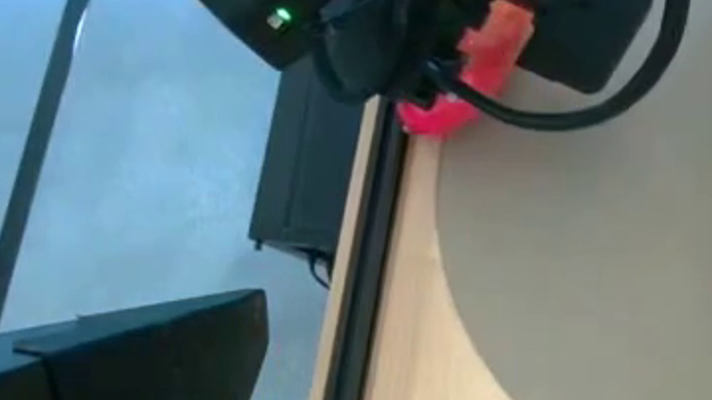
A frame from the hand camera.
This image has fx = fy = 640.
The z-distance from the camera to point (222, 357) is 100mm.
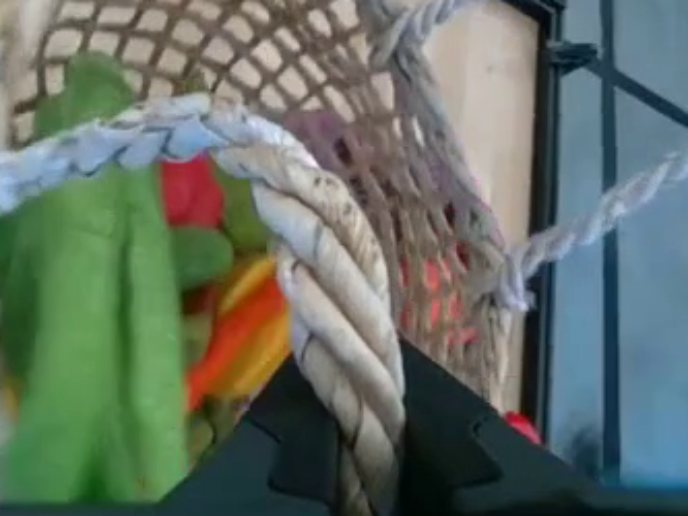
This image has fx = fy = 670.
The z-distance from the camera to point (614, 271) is 2085mm.
